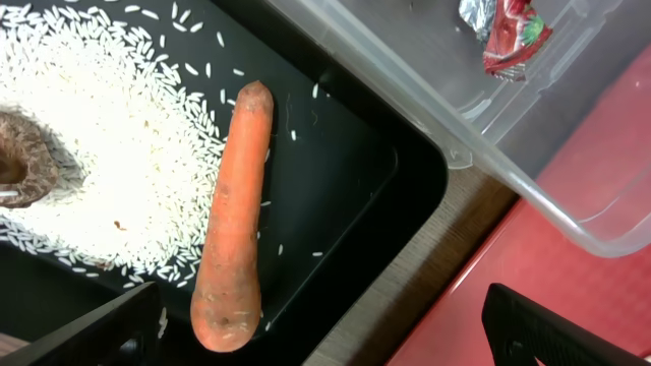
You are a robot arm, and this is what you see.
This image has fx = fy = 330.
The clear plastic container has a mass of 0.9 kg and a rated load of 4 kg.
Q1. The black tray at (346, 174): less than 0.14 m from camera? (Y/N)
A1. N

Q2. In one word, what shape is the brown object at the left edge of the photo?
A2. round

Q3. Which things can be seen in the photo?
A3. carrot, rice, black tray, clear plastic container, red wrapper, brown hollow object, red surface, gripper fingers

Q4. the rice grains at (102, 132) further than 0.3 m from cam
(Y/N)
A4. N

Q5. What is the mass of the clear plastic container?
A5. The clear plastic container has a mass of 0.9 kg.

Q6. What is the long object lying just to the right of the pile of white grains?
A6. a carrot

